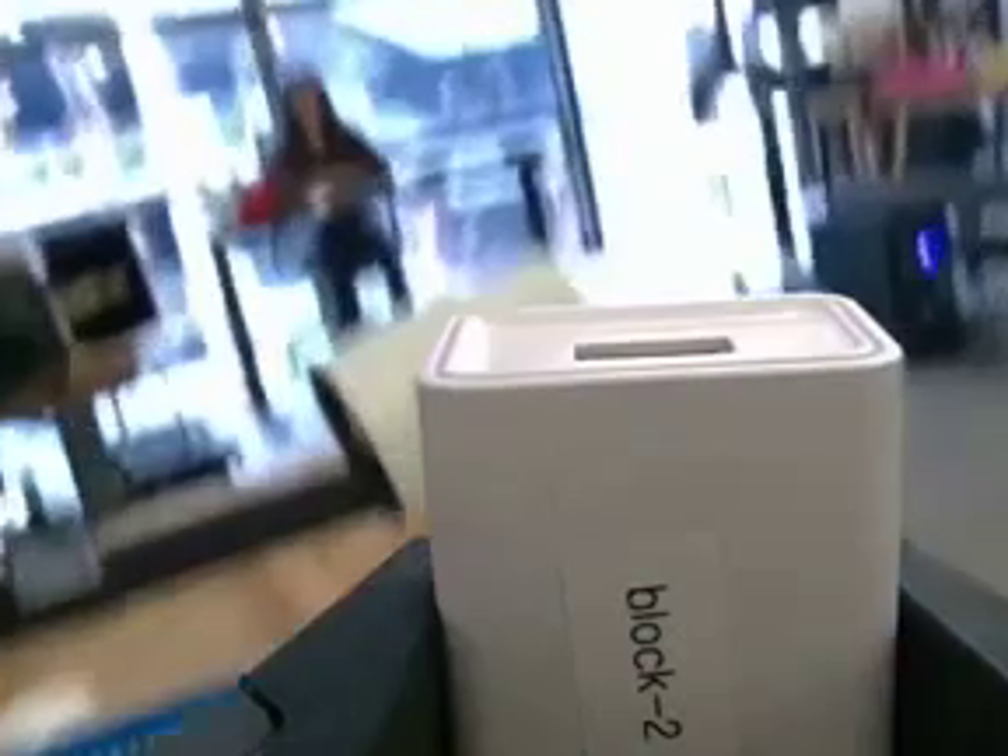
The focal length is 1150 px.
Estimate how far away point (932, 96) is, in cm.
338.1
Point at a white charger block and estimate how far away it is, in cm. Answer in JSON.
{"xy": [663, 442], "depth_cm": 8.5}
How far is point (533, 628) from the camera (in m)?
0.090
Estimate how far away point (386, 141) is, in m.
4.336
